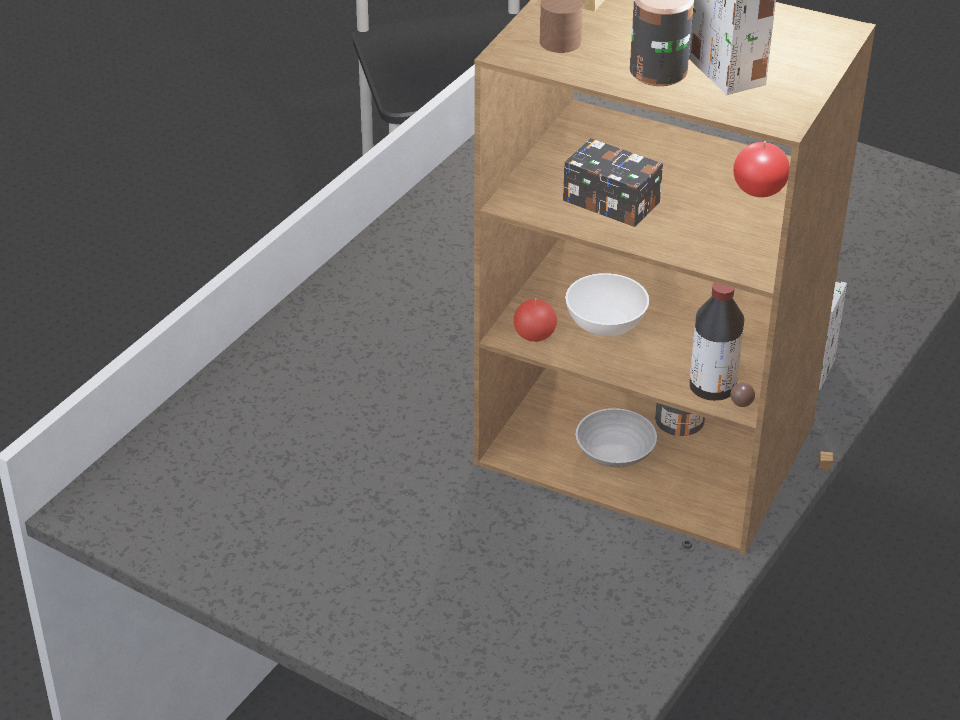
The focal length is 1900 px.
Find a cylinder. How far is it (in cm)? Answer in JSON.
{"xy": [561, 25], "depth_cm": 243.4}
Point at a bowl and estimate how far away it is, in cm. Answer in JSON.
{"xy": [607, 303], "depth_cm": 280.0}
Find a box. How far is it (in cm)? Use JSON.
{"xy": [612, 182], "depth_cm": 254.0}
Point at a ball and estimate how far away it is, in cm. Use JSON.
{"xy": [742, 394], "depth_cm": 261.4}
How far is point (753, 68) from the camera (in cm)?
237.3
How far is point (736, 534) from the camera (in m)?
2.774
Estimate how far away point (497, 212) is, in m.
2.589
